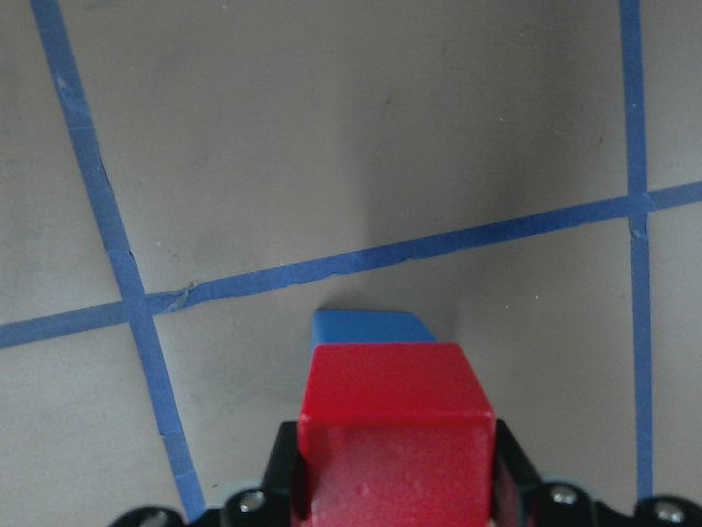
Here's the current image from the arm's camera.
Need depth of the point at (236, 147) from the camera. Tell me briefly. 21.2 cm from the camera.
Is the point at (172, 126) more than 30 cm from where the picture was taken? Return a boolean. False
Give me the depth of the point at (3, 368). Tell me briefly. 21.8 cm from the camera.
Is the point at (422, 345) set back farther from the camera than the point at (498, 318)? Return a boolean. False
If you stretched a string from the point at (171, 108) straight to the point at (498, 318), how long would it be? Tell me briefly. Looks like 17.4 cm.
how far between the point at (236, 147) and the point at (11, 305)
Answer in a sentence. My estimate is 11.5 cm.
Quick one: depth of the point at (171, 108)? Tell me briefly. Roughly 20.5 cm from the viewpoint.
